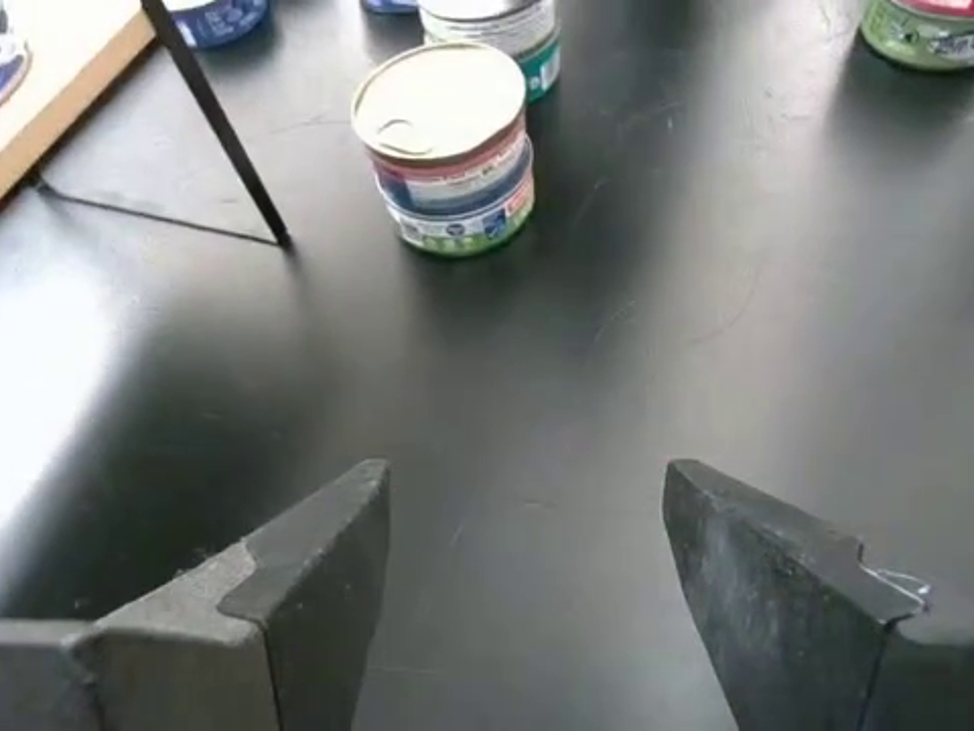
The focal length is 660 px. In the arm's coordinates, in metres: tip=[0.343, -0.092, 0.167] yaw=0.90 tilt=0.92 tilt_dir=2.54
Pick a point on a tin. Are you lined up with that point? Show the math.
Tin: pixel (932, 33)
Spot straight below the gripper: (537, 660)
Gap right in the picture ≈ 0.239 m
Gap up in the picture ≈ 0.318 m
Picture right, in the arm's axes = (cos(yaw), sin(yaw)) = (cos(0.90), sin(0.90)) = (0.622, 0.783)
Picture up, in the arm's axes = (-sin(yaw), cos(yaw)) = (-0.783, 0.622)
Move = gap right * picture right + gap up * picture up = 0.239 * (0.622, 0.783) + 0.318 * (-0.783, 0.622) = (-0.100, 0.385) m
Target = tip + move = (0.343, -0.092) + (-0.100, 0.385) = (0.243, 0.293) m
Distance to move = sqrt((-0.100)^2 + 0.385^2) = 0.398 m
Lined up (within 0.02 m)? 0.398 >= 0.02, so no
